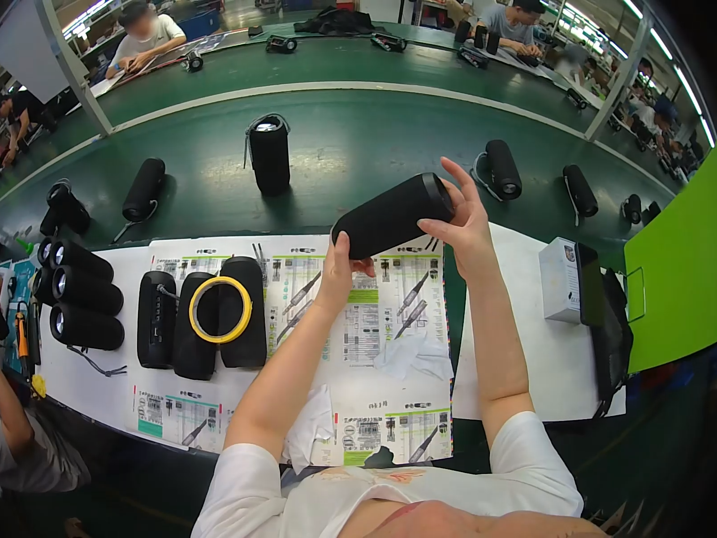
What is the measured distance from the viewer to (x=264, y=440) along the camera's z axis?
278mm

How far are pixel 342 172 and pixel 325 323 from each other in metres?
0.327

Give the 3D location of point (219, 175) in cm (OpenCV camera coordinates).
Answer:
(-29.9, -20.7, 51.9)

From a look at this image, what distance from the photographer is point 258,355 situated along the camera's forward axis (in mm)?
346

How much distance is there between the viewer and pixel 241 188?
1.659 ft

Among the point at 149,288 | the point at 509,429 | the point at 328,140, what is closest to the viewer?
the point at 509,429

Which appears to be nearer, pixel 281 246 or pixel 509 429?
pixel 509 429

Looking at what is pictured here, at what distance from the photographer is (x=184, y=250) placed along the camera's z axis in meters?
0.433

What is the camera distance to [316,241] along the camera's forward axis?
18.25 inches

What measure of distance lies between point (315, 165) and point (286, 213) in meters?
0.133

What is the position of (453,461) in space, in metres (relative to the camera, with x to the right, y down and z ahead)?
(0.156, 0.291, 0.329)

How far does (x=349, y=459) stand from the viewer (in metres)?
0.330

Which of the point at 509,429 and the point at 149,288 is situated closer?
the point at 509,429

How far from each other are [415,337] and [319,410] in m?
0.179

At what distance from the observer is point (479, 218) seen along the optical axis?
0.942ft

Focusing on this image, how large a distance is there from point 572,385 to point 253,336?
0.593 meters

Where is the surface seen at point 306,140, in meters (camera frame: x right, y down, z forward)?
(-0.115, -0.299, 0.583)

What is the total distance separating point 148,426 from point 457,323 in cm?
55.7

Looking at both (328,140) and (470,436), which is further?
(328,140)

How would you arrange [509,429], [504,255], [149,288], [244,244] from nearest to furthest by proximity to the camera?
1. [509,429]
2. [149,288]
3. [244,244]
4. [504,255]

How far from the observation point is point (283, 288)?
0.426 m

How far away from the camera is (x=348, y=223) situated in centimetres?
34.8

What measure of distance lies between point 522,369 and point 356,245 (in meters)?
0.293
